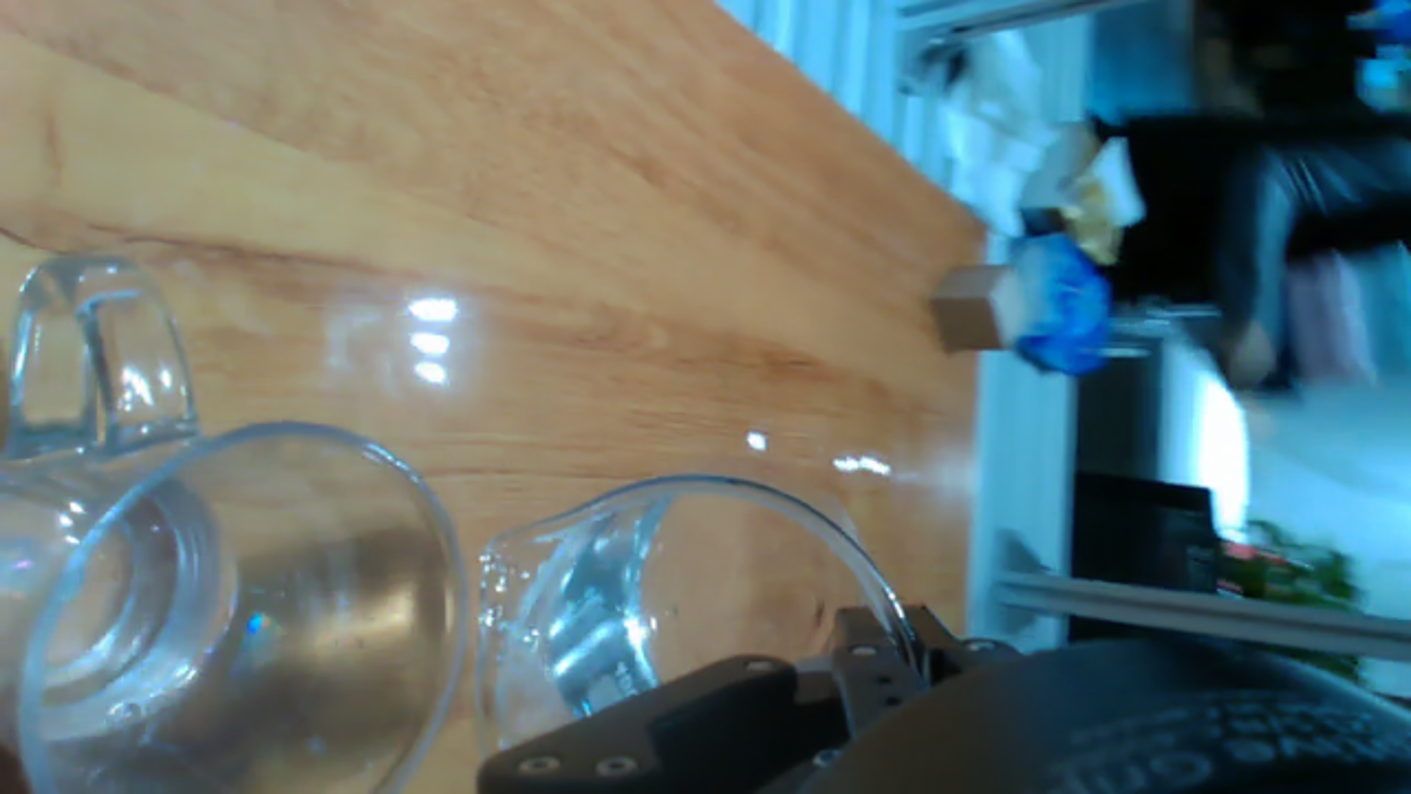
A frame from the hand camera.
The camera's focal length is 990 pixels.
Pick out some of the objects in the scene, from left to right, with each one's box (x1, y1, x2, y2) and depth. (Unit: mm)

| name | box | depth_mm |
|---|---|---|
| brown cardboard box | [933, 265, 1025, 353] | 745 |
| blue plastic bag | [1014, 234, 1111, 375] | 931 |
| green plant | [1221, 521, 1360, 682] | 1959 |

